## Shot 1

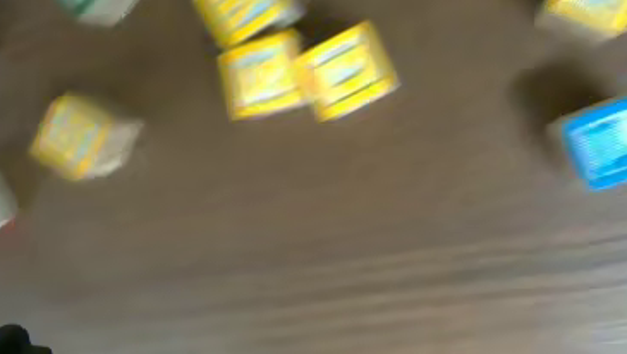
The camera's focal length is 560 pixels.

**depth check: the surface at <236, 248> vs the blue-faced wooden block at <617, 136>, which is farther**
surface at <236, 248>

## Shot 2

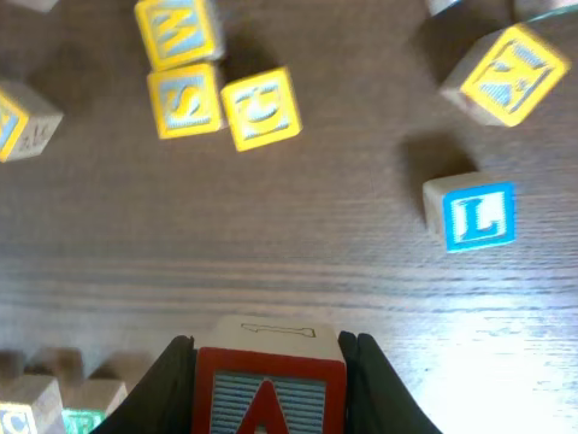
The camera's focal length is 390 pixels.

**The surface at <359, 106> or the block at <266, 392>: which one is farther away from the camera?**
surface at <359, 106>

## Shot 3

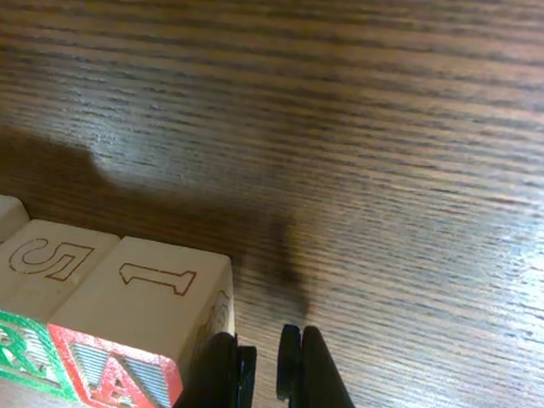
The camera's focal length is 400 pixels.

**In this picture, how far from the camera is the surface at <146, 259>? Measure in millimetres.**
95

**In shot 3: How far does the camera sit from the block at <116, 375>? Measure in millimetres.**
84

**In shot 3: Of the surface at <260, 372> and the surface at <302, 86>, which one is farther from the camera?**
surface at <260, 372>

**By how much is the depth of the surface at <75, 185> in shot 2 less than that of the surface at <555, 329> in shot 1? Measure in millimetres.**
38

